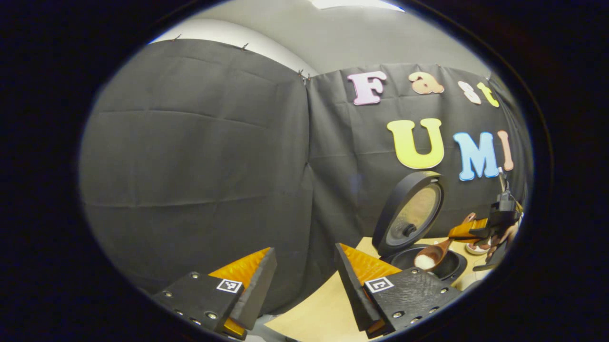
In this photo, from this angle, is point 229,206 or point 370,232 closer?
point 229,206

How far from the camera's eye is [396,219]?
0.292 meters

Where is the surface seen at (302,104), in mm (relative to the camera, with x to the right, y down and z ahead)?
(-18, -606, 1075)

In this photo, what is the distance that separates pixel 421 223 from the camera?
0.312 meters

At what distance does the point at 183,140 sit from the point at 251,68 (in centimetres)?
69.8

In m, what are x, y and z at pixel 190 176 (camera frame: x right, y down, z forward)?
(-0.436, 0.016, 0.460)

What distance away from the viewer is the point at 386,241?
1.005ft

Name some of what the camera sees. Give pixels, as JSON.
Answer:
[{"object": "wooden spoon", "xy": [435, 254]}]

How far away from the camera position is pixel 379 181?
780 millimetres

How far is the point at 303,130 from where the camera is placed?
3.375ft

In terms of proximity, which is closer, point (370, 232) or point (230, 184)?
point (230, 184)

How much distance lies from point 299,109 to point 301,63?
201.8 centimetres

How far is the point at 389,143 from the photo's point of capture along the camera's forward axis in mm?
762

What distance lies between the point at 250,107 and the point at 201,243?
0.784m

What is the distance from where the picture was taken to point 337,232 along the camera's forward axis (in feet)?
2.961

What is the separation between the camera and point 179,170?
1.389 feet

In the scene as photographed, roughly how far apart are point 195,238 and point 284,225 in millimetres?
479

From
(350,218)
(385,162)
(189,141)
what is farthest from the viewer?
(350,218)
